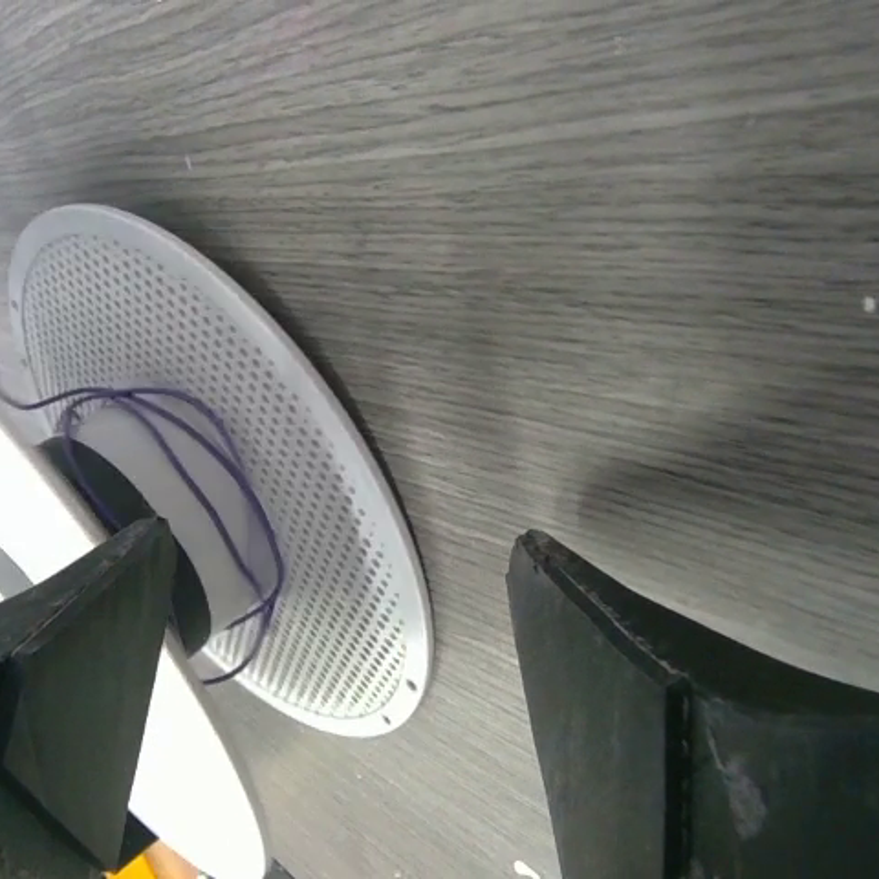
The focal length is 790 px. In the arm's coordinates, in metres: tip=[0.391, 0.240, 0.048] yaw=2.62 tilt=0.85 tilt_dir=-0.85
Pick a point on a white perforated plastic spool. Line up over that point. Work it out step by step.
White perforated plastic spool: pixel (132, 315)
Going straight down, the gripper lands at: (460, 467)
Error right in the picture: about -0.112 m
Error up in the picture: about -0.001 m
Picture right, in the arm's axes = (cos(yaw), sin(yaw)) = (cos(2.62), sin(2.62)) = (-0.867, 0.498)
Picture up, in the arm's axes = (-sin(yaw), cos(yaw)) = (-0.498, -0.867)
Move = error right * picture right + error up * picture up = -0.112 * (-0.867, 0.498) + (-0.001) * (-0.498, -0.867) = (0.098, -0.055) m
New position = tip + move = (0.391, 0.240) + (0.098, -0.055) = (0.489, 0.185) m
Distance to move = sqrt(0.098^2 + (-0.055)^2) = 0.112 m
Lined up already (within 0.02 m)? 0.112 >= 0.02, so no
